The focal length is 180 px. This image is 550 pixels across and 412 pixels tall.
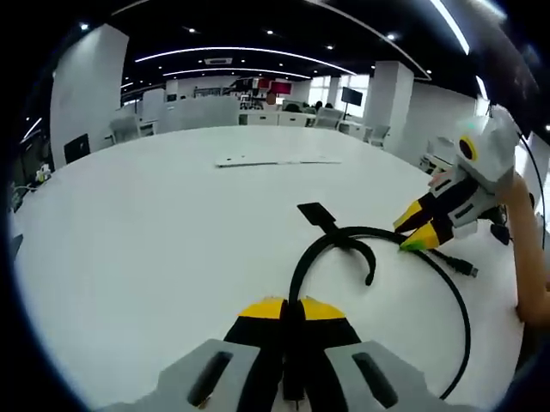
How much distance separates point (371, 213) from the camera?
24.7 centimetres

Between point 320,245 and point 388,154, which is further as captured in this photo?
point 388,154

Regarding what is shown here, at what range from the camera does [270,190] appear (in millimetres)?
267

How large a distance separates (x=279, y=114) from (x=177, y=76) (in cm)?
574.8

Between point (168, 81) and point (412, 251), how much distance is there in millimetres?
7833

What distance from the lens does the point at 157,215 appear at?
188mm

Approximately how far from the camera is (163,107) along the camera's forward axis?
685mm

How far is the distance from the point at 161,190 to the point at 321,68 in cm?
687.5

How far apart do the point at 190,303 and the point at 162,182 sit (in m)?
0.239

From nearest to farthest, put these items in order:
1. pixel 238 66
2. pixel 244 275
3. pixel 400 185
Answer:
pixel 244 275
pixel 400 185
pixel 238 66

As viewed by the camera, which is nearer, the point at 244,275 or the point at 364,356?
the point at 364,356

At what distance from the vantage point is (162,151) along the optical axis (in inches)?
16.35

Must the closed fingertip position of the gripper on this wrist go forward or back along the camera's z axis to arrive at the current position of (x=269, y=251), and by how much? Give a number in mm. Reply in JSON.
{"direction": "forward", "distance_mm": 42}

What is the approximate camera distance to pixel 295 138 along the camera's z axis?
0.626 m

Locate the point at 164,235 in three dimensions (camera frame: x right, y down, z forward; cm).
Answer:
(-13.1, 2.5, 16.2)

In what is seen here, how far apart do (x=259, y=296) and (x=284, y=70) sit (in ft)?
23.836

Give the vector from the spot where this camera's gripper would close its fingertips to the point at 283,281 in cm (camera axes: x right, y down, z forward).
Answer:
(-0.1, 0.6, 1.7)

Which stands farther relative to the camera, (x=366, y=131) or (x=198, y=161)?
(x=366, y=131)

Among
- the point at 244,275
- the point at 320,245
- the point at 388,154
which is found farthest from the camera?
the point at 388,154

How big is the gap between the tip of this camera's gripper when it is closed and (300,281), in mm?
18

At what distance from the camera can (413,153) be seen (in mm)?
3728

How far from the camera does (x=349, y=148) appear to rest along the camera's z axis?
24.07 inches

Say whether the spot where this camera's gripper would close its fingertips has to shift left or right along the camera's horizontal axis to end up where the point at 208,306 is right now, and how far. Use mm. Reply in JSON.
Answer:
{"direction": "left", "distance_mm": 55}

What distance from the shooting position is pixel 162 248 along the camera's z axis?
147mm

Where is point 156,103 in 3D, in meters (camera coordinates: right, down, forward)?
(-1.511, -1.260, 1.413)

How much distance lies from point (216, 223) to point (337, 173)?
26.9 cm

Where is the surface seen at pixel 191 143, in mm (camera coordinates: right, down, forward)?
(-298, -213, 480)
